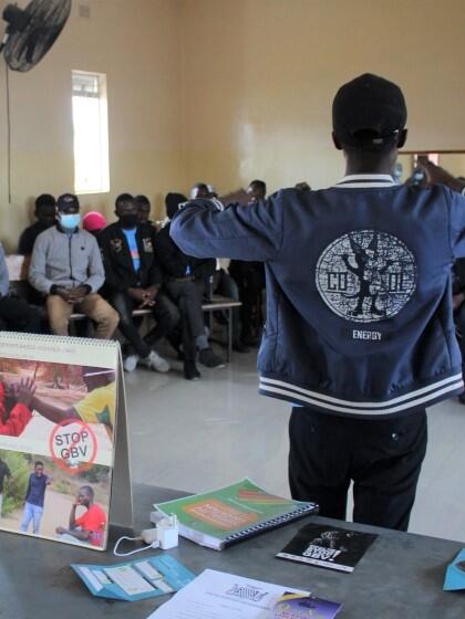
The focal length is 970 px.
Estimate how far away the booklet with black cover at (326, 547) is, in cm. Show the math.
Edge pixels: (276, 557), (377, 535)
Physical span ~ 19.0 cm
Span in the image = sqrt((377 - 276)**2 + (557 - 535)**2) = 103 px
Distance = focal length * physical span / span in the image = 970 * 19.0 / 103 = 178.9 cm
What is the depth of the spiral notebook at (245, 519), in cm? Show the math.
Edge pixels: (154, 506), (316, 511)
Physical span ~ 32.4 cm
Span in the image = sqrt((316 - 154)**2 + (511 - 506)**2) = 162 px
Distance = focal length * physical span / span in the image = 970 * 32.4 / 162 = 194.0 cm
